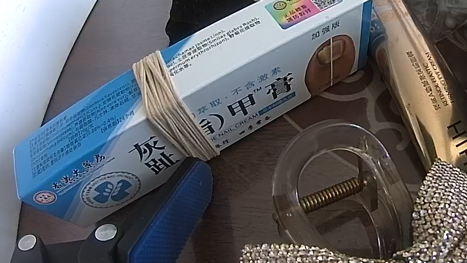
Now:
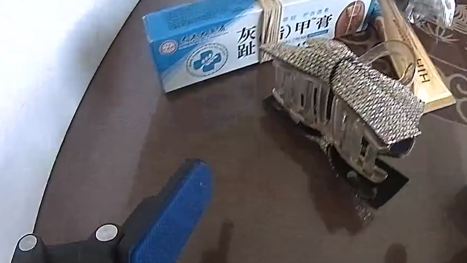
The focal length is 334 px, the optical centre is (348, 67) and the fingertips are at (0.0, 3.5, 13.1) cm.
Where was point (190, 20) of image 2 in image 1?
[53, 157]
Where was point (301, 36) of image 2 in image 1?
[248, 118]
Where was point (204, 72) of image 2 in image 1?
[118, 201]
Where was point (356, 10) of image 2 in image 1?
[337, 50]
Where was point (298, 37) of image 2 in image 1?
[243, 121]
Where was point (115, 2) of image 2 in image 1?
[19, 100]
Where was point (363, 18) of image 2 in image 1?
[355, 54]
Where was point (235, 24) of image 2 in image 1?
[116, 146]
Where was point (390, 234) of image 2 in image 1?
out of view
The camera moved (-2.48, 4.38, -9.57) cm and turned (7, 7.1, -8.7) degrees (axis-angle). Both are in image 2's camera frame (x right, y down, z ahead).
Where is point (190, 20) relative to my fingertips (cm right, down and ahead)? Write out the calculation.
Same point in image 1: (53, 157)
Lens distortion: too large to triangulate
Depth ≈ 15.1 cm
Right of the camera ≈ -7.8 cm
Down from the camera ≈ -2.3 cm
From the fingertips = (right, down, depth) - fingertips = (-7.8, -2.3, 15.1) - (0.0, 3.5, 13.1) = (-7.8, -5.8, 2.0) cm
Would closing now pinch that exact spot? no
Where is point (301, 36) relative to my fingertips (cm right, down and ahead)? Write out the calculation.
Same point in image 1: (248, 118)
Lens distortion: small
With the camera's turn undone = (248, 118) rotated by (-7, -7.1, 8.7) degrees = (187, 144)
Shift in x = 187 - 301 = -114 px
Pixels from centre = 187 - 348 = -161 px
Depth = (focal length · move right - pixels from centre · move ahead) / shift = (334 · (-2.48) - (-161) · (-9.57)) / (-114) = (-828.32 - 1540.77) / (-114) = -2369.09 / (-114) = 20.8 cm
Right of the camera = (x - centre x) · depth / focal length = (301 - 348) · 20.8 / 334 = -2.9 cm
Down from the camera = (y - centre y) · depth / focal length = (36 - 67) · 20.8 / 334 = -1.9 cm
From the fingertips = (right, down, depth) - fingertips = (-2.9, -1.9, 20.8) - (0.0, 3.5, 13.1) = (-2.9, -5.4, 7.7) cm
Would closing now pinch that exact spot? no
